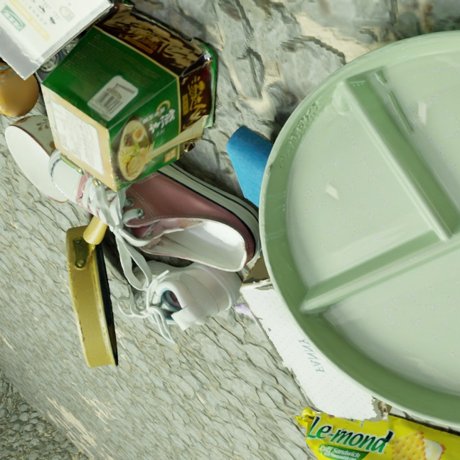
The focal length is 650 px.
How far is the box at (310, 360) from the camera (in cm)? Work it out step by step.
Edge pixels: (252, 264), (381, 419)
Real size ≈ 17.8 cm
Size in pixels = √((381 − 252)² + (419 − 264)²) = 202 px
Distance = focal length × real size ÷ size in pixels = 650 × 17.8 ÷ 202 = 57.3 cm
